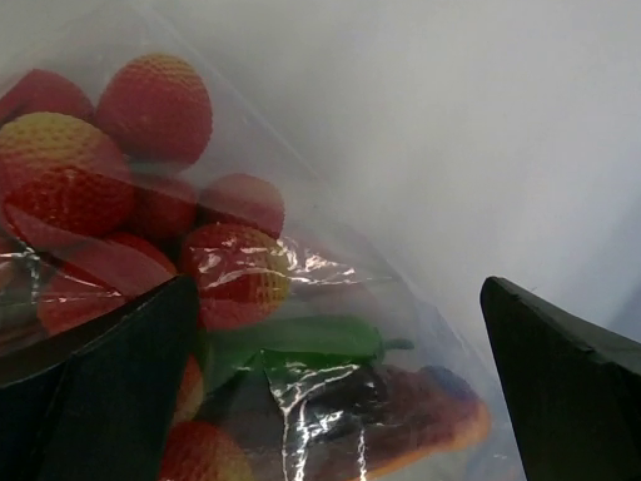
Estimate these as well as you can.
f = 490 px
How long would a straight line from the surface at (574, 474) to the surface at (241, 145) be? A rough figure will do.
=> 18 centimetres
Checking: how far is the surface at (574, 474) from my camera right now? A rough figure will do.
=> 9 centimetres
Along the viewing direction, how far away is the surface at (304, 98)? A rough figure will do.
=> 23 centimetres
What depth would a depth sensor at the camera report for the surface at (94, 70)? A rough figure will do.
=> 20 centimetres
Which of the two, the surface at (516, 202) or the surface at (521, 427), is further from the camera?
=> the surface at (516, 202)
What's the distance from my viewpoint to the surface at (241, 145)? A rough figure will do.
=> 22 centimetres
